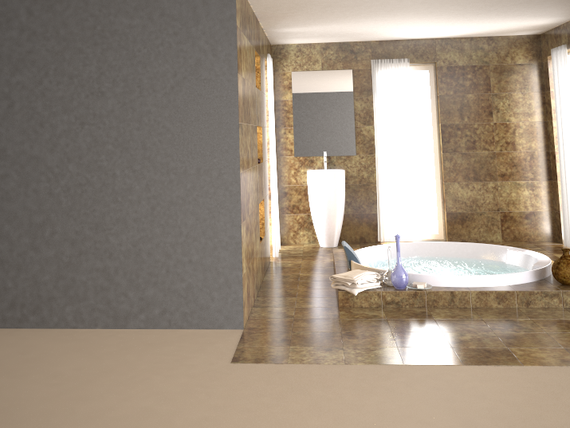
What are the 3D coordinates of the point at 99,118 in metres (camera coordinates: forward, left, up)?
(4.99, 1.36, 0.68)

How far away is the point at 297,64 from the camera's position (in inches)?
340

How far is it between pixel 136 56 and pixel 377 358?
2592 millimetres

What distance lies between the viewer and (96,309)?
514 centimetres

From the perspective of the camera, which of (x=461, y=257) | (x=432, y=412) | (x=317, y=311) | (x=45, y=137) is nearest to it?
(x=432, y=412)

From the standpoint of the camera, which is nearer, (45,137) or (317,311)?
(45,137)

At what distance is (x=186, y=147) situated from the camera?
498 cm

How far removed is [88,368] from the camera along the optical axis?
170 inches

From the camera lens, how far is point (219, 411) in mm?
3670

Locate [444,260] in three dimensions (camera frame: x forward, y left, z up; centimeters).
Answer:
(714, -155, -42)

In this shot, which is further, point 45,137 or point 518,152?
point 518,152

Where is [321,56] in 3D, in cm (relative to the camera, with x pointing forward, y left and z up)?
(861, -48, 196)

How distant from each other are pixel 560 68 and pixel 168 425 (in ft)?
20.4

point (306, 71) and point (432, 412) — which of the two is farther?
point (306, 71)

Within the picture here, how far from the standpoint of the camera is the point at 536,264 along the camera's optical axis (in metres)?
6.17

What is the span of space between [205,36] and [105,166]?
3.92 feet

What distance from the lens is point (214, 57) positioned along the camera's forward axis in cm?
490

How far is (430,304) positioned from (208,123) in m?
2.21

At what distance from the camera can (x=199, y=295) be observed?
509 centimetres

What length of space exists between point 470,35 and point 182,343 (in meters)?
5.52

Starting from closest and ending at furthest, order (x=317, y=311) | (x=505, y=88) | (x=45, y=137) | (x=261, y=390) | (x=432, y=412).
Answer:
1. (x=432, y=412)
2. (x=261, y=390)
3. (x=45, y=137)
4. (x=317, y=311)
5. (x=505, y=88)

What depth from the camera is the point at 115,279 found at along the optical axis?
16.8ft

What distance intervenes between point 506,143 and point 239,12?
473 centimetres
